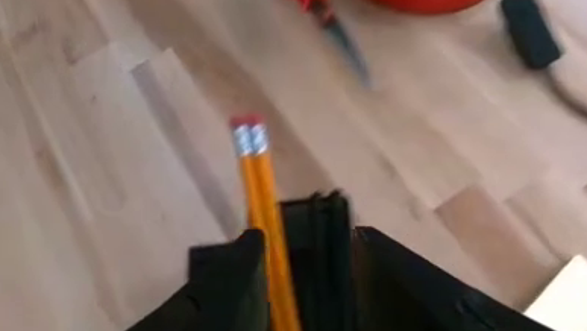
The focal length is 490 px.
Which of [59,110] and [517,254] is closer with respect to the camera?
[517,254]

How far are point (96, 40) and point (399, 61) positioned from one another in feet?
0.913

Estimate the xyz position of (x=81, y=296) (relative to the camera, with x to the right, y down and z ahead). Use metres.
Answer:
(-0.155, 0.096, 0.350)

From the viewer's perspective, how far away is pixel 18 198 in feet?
1.282

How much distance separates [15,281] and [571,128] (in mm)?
429

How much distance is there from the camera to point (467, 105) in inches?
15.17

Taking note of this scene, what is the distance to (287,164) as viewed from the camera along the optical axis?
0.379 metres

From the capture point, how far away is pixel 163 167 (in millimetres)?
389

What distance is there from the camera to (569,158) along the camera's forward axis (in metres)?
0.359

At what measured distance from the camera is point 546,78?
0.388 metres

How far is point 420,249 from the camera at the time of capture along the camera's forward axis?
34.2 centimetres

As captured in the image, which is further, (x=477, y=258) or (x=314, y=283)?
(x=477, y=258)

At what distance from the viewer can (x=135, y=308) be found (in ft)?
1.127

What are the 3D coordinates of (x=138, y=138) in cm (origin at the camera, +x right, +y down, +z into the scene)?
(-12.9, -2.2, 40.3)

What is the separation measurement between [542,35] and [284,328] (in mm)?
292

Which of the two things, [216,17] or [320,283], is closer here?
[320,283]

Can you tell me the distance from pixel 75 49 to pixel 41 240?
18.6 cm
